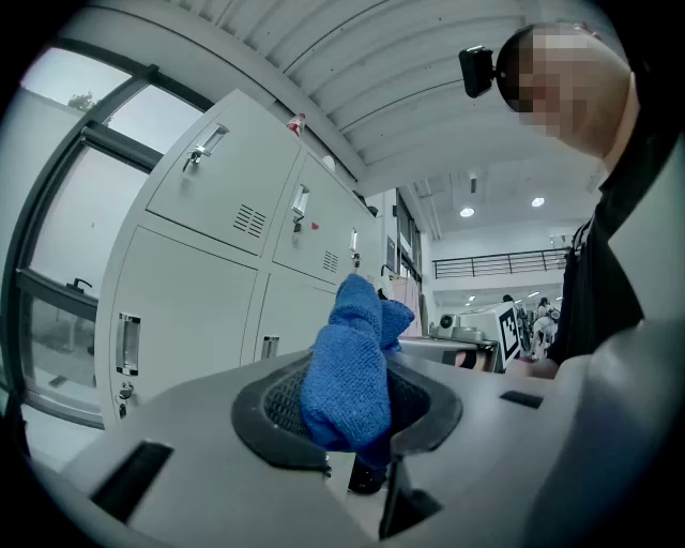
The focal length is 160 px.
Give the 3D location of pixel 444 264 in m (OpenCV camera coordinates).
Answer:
(3.934, -0.285, 5.668)

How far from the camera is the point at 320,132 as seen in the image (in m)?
1.128

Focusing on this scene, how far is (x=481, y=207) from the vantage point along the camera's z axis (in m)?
4.064

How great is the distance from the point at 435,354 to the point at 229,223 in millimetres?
413

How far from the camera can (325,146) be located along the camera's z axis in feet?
4.164

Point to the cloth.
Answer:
(349, 374)

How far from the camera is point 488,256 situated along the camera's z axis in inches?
182.53

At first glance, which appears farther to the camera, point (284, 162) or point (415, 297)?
point (415, 297)

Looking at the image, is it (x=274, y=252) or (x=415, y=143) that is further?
(x=415, y=143)

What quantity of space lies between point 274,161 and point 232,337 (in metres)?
0.467

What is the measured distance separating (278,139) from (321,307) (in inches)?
21.66

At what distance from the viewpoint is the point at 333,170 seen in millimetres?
628

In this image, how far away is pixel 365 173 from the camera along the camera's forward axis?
161.7 centimetres

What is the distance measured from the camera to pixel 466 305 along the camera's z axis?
17.995ft

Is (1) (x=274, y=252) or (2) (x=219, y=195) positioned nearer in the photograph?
(2) (x=219, y=195)

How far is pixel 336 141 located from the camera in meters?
1.264

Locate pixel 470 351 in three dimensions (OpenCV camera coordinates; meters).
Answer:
(0.127, 0.079, 0.127)

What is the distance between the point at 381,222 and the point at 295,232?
187.3 centimetres
